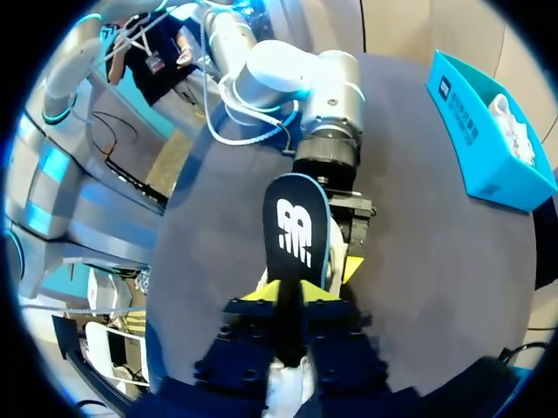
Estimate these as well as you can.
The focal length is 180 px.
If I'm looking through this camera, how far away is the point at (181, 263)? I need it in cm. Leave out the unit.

30.9

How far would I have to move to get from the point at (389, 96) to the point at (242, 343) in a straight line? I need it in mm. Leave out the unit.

523

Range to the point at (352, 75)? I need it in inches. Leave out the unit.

8.7

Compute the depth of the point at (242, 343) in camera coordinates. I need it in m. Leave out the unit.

0.062

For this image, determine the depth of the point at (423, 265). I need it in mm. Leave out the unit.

216

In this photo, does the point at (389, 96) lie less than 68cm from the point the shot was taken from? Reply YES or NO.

YES.

